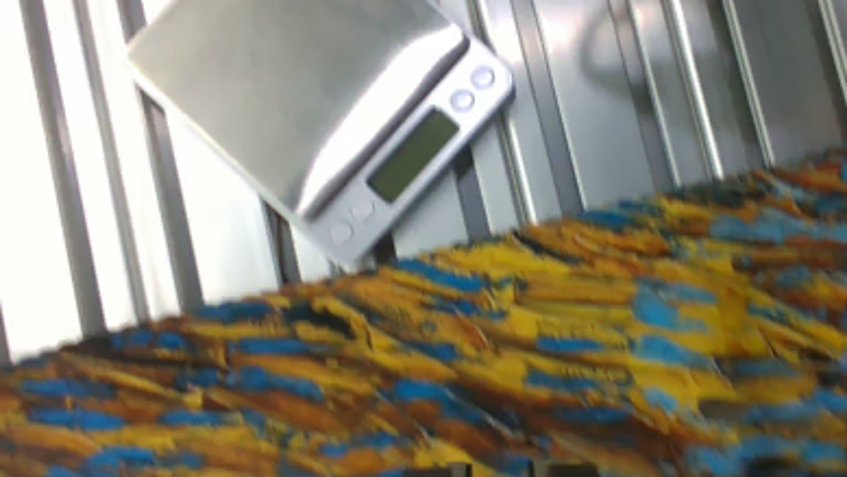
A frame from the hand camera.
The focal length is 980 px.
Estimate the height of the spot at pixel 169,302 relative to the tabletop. Measured up from the tabletop, the spot at pixel 169,302 is at 0.000 metres.
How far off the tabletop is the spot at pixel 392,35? Measured up from the tabletop, the spot at pixel 392,35 is at 0.016 metres.
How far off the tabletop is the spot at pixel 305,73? Relative to the tabletop, the height of the spot at pixel 305,73 is 0.016 metres.
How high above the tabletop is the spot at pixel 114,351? Measured up from the tabletop, the spot at pixel 114,351 is at 0.000 metres.
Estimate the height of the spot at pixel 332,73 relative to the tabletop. Measured up from the tabletop, the spot at pixel 332,73 is at 0.016 metres.
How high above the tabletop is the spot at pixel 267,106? Measured up from the tabletop, the spot at pixel 267,106 is at 0.016 metres.
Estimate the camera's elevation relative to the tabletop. The camera is 0.396 metres above the tabletop.
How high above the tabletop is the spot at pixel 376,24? Relative to the tabletop, the height of the spot at pixel 376,24 is 0.017 metres.
